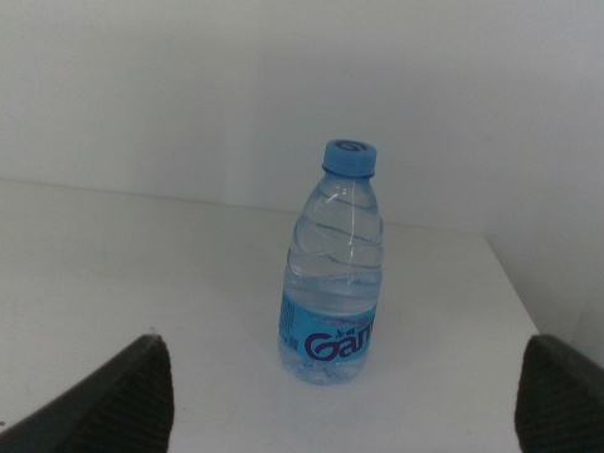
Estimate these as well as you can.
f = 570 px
Operator: How far into the scene is the bottle at [334, 272], counting from the camera? No need to be exact.
Robot: 35 centimetres.
